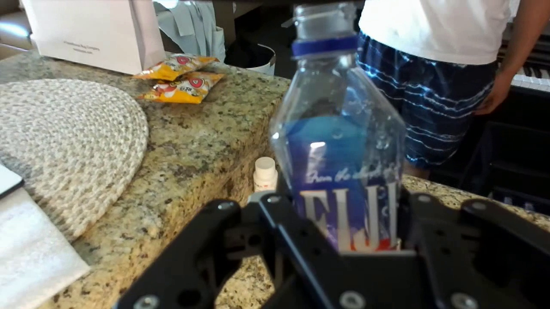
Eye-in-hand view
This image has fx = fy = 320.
pixel x=294, y=237 observed depth = 94 mm.
the paper bag at x=94, y=37 distance from the woven mat at x=73, y=141 = 209 mm.
z offset pixel x=284, y=45 from the paper bag at x=94, y=37 = 2672 mm.
camera range to the woven mat at x=73, y=141 = 356 mm.
spatial distance pixel x=145, y=29 to pixel x=294, y=237 = 472 mm.
